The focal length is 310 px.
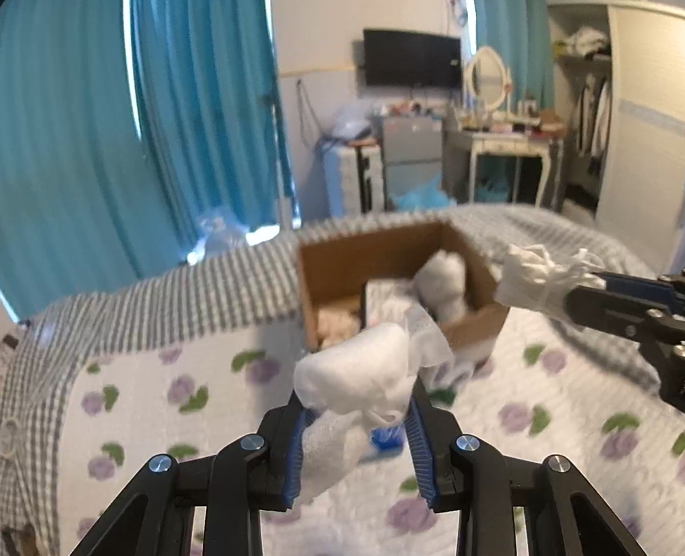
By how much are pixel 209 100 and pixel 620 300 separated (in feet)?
7.26

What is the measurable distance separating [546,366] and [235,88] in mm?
2159

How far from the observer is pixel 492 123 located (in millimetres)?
1810

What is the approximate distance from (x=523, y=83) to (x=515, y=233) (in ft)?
7.31

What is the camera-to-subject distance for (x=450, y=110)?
6.235 feet

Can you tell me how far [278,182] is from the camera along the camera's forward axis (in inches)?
80.04

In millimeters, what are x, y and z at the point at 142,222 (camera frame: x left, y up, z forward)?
(1135, 341, 1484)

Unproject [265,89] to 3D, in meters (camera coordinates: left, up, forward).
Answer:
(0.522, 1.275, 1.766)

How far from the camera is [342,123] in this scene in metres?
1.71

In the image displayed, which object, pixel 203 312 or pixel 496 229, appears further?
pixel 496 229

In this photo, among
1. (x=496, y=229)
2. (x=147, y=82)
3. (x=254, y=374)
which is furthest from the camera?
(x=147, y=82)

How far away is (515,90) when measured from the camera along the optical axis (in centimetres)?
184.7

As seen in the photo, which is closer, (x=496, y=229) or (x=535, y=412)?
(x=535, y=412)

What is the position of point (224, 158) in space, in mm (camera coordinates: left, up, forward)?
(801, 827, 1906)

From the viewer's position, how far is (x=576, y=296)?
11.0cm

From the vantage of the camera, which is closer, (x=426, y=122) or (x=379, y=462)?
(x=379, y=462)

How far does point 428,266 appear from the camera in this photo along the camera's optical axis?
1.203 ft

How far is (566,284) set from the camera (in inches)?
4.71

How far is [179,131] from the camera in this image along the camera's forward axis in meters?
1.70

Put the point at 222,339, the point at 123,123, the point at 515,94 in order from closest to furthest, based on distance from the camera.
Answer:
the point at 222,339 → the point at 123,123 → the point at 515,94

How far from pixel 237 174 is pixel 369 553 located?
2143 millimetres

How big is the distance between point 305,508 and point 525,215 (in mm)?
707

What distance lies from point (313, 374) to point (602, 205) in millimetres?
2699
